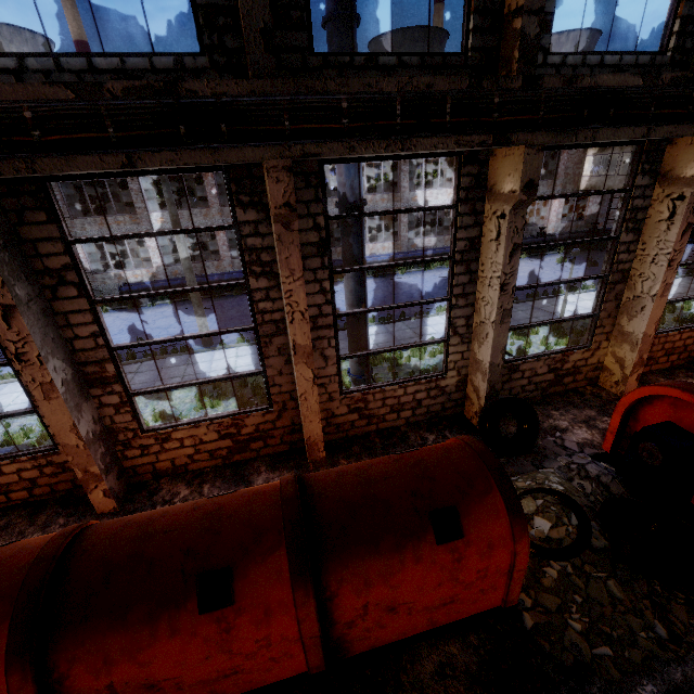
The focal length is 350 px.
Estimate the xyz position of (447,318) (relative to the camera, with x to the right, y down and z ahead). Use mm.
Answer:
(2434, -697, 8422)

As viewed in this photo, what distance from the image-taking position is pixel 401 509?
15.5 feet

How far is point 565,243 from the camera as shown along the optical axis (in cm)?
830

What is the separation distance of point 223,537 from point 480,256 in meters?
7.27

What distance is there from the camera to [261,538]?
4.43m

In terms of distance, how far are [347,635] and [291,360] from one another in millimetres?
4932

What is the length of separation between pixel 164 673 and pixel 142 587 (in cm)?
104

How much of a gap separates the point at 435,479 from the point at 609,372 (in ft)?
27.2

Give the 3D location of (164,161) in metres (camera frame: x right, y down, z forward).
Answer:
(-2.61, -2.65, 4.95)

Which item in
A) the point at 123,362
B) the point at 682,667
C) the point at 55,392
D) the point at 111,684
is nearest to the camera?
the point at 111,684

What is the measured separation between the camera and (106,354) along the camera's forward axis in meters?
6.80

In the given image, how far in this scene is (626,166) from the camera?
29.5 metres

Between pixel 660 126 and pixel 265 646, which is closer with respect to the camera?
pixel 265 646

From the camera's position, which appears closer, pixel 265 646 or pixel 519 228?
pixel 265 646

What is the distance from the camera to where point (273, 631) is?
167 inches

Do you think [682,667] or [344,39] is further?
[344,39]

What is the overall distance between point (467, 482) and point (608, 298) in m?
7.55

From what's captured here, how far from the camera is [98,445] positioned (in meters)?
7.02

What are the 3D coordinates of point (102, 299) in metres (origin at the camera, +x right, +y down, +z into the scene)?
(-4.52, -0.87, 6.41)

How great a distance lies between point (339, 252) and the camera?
26625 mm

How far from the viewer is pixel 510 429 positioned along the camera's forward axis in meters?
9.05

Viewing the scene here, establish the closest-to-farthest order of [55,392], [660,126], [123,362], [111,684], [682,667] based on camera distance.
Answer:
1. [111,684]
2. [682,667]
3. [55,392]
4. [660,126]
5. [123,362]

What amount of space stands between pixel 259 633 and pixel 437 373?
654 cm
